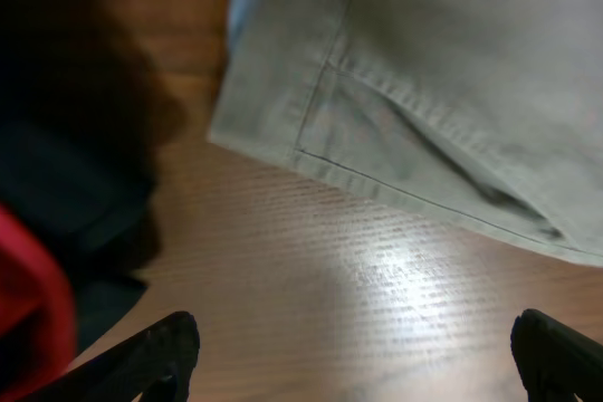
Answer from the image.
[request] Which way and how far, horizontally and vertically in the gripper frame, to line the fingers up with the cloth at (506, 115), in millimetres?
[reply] It's 71 millimetres to the right and 33 millimetres up in the gripper's frame.
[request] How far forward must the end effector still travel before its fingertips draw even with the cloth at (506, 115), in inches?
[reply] 4.0 inches ahead.
